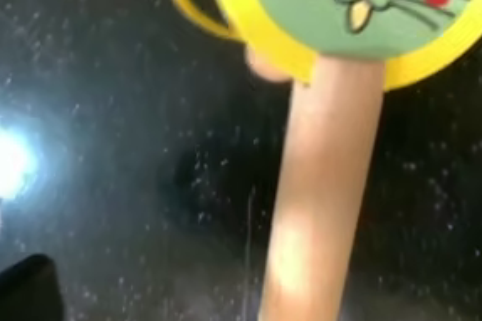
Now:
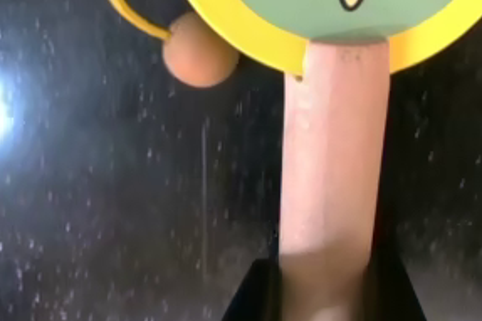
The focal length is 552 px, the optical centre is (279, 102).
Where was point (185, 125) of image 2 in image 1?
[234, 192]
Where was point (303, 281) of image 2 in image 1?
moved
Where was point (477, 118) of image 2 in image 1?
out of view
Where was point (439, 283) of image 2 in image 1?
out of view
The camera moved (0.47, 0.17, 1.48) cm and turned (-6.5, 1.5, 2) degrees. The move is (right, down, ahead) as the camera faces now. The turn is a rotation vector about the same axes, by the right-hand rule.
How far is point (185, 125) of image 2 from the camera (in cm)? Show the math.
Same point in image 1: (234, 192)
Lens distortion: small
With the camera's turn undone = (234, 192) rotated by (6.5, -1.5, -2) degrees = (222, 131)
Disparity in x = 222 - 185 = 37 px
Pixels from centre = 222 - 279 = -57 px
Depth = (focal length * move right - pixels from centre * move ahead) / disparity = (552 * 0.47 - (-57) * 1.48) / 37 = (259.44 - (-84.36)) / 37 = 343.8 / 37 = 9.3 cm
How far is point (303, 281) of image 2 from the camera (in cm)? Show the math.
Same point in image 1: it moved, so can't triangulate
Depth by eye ≈ 8.4 cm
